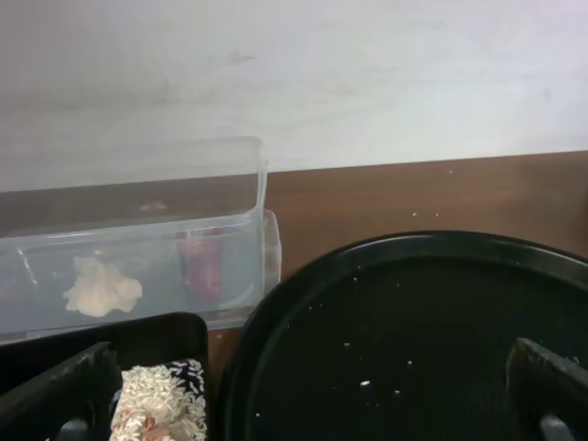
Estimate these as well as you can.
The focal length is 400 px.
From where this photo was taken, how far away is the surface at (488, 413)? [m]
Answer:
~0.253 m
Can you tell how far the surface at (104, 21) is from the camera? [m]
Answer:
~0.531 m
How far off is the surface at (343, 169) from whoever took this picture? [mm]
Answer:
~627 mm
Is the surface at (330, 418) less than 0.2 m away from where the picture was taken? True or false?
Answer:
false
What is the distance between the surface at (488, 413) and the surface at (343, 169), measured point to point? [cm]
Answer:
~43.0 cm
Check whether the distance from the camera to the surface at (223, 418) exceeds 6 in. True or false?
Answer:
true
